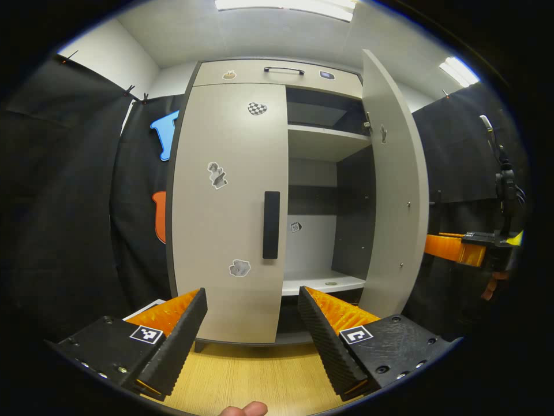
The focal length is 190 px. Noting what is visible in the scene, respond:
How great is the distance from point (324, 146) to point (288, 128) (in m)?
0.149

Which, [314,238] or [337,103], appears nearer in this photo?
[337,103]

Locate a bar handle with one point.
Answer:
(283, 70)

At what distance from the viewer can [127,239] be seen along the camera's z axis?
61.4cm

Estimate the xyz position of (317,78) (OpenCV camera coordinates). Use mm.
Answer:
(126, -407, 384)

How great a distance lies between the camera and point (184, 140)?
1.088ft

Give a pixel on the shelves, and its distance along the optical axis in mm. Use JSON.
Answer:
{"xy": [324, 282], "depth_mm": 468}

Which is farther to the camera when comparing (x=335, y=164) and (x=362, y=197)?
(x=335, y=164)

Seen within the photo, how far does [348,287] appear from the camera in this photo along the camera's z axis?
42.1 centimetres

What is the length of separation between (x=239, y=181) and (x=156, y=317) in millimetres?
309

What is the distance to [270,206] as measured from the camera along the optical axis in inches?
12.91

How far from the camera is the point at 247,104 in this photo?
357mm

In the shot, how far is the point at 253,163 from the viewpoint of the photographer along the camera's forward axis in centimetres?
35.7

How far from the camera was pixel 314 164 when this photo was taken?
654 mm

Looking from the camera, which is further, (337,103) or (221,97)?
(337,103)

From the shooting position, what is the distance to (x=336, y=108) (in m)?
0.472

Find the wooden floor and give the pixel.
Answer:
(248, 381)

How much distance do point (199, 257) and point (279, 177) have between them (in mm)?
245

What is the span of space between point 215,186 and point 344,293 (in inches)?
18.40

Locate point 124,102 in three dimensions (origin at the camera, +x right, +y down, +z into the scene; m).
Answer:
(-0.772, -0.645, 0.551)
